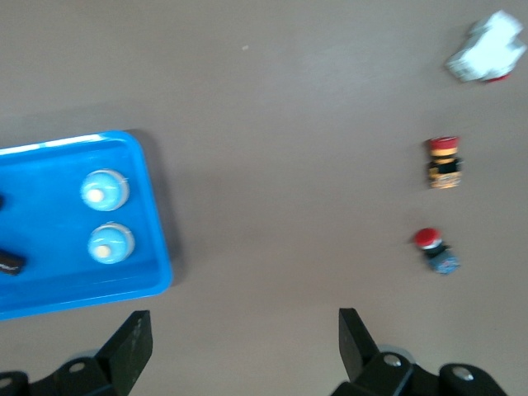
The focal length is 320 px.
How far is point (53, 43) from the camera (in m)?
0.451
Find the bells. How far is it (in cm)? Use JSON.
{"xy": [103, 189], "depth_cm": 46.1}
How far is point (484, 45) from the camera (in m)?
0.440
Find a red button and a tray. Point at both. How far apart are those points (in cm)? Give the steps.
Red button: at (434, 251), depth ≈ 52.1 cm
Tray: at (157, 238), depth ≈ 48.9 cm
Gap across the image ≈ 44.4 cm
Depth gap = 52.1 − 48.9 = 3.2 cm
Straight-line distance = √(gap across the image² + depth gap²) = √(44.4² + 3.2²) = 44.5 cm
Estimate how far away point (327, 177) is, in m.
0.508
